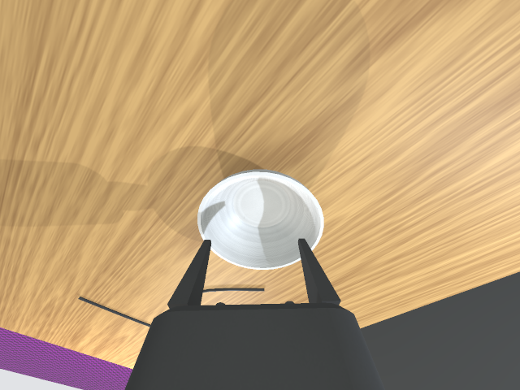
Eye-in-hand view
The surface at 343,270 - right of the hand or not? yes
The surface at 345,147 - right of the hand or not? yes
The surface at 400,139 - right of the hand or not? yes
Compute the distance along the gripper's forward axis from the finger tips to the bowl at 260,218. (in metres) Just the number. 0.060
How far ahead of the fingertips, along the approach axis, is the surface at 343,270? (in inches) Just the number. 2.1
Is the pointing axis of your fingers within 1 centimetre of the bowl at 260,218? no
